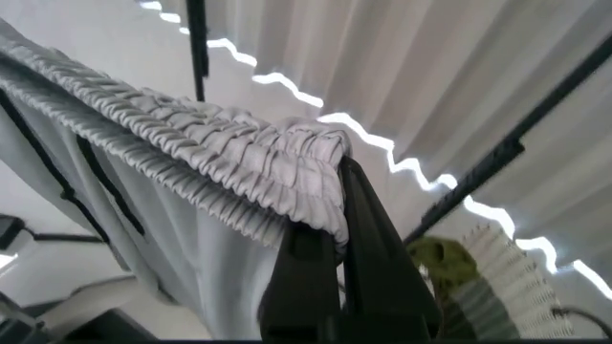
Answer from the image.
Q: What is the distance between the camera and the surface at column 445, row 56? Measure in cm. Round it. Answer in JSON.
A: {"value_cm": 108}
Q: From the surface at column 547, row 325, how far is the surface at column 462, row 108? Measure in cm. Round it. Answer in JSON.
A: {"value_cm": 75}
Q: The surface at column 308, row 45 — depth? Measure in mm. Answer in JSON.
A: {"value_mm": 1400}
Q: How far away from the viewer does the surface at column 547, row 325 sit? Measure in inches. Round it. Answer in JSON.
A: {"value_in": 27}
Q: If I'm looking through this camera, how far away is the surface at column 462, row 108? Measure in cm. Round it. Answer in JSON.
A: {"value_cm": 115}
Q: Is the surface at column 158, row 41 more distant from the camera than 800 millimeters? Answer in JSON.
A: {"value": true}
